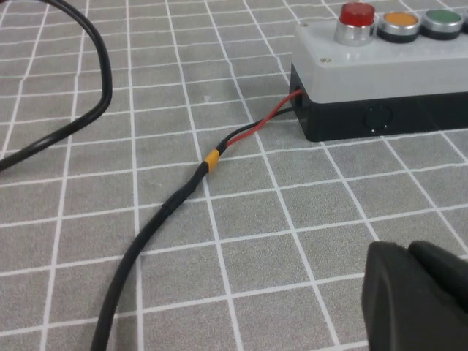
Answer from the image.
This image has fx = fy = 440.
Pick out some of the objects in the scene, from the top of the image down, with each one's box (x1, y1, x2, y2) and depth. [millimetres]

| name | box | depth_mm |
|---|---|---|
| black cable | [0, 0, 113, 172] | 314 |
| black cable | [91, 120, 261, 351] | 238 |

